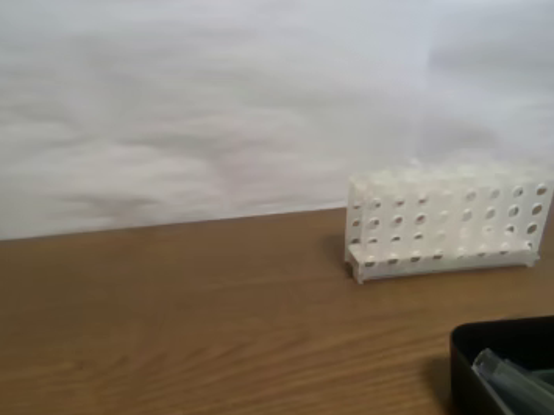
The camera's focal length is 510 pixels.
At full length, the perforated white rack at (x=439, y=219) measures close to 184 millimeters.
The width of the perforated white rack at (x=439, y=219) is 96 millimeters.
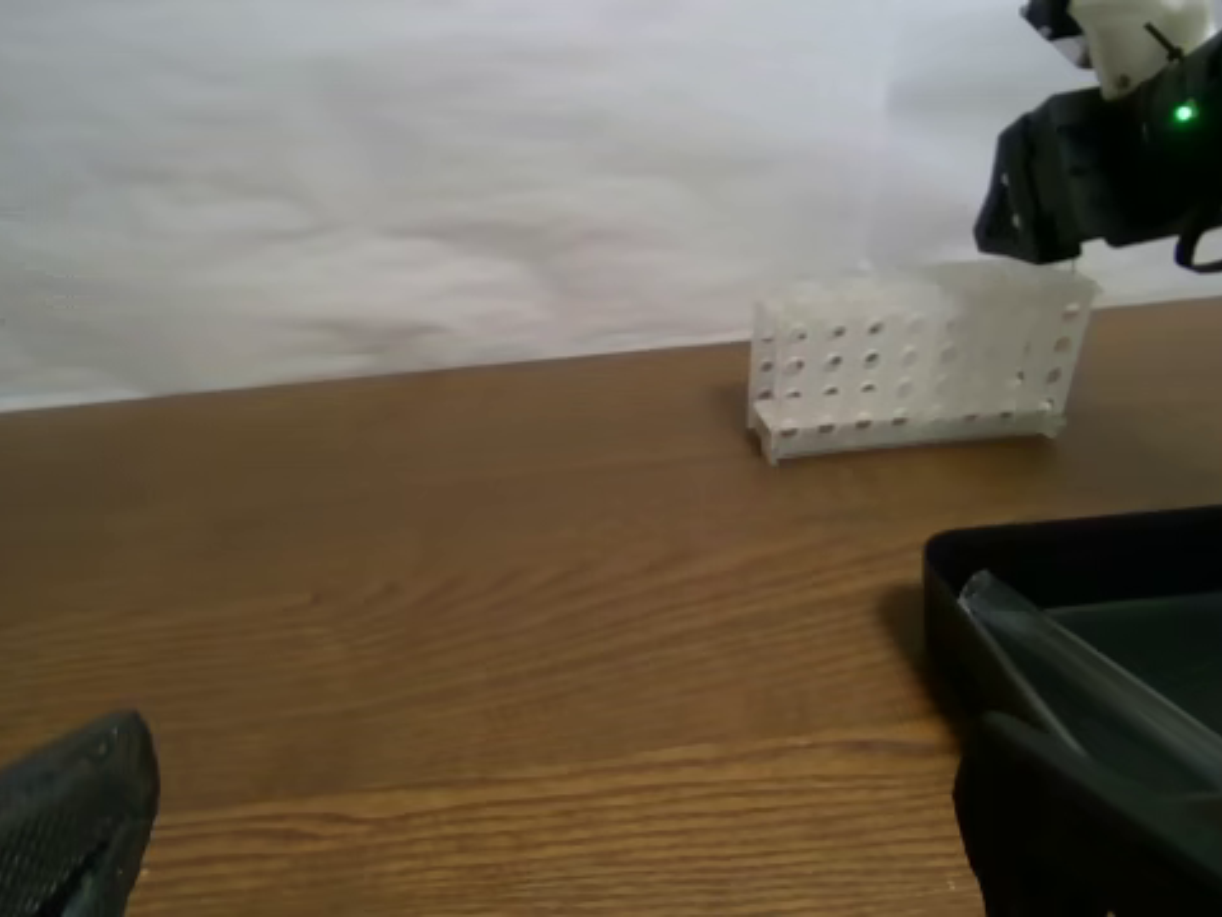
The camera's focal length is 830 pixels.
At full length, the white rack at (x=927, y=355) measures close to 185 millimeters.
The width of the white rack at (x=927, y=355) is 98 millimeters.
